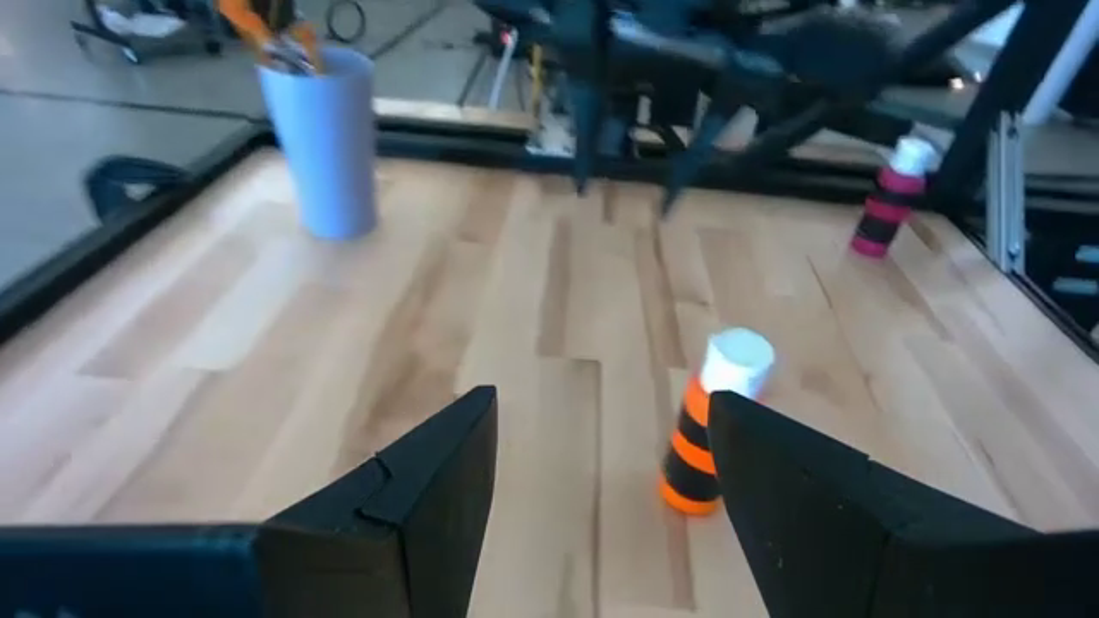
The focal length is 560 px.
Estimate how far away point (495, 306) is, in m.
0.40
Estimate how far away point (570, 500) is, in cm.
28.0
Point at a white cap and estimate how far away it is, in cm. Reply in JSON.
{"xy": [739, 363], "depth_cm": 22.3}
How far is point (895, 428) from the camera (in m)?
0.34
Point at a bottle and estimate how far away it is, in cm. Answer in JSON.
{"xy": [902, 177], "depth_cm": 46.3}
